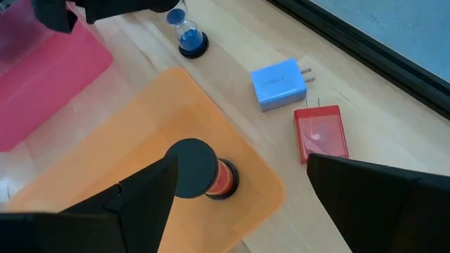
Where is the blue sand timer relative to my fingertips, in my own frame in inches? 2.1 in left, 2.3 in up, 9.7 in forward
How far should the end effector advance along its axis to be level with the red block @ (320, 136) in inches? 4.6 in
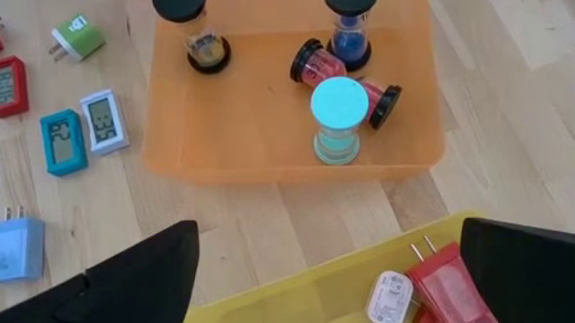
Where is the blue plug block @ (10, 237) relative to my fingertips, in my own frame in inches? 10.8 in left, 5.6 in down, 9.4 in forward
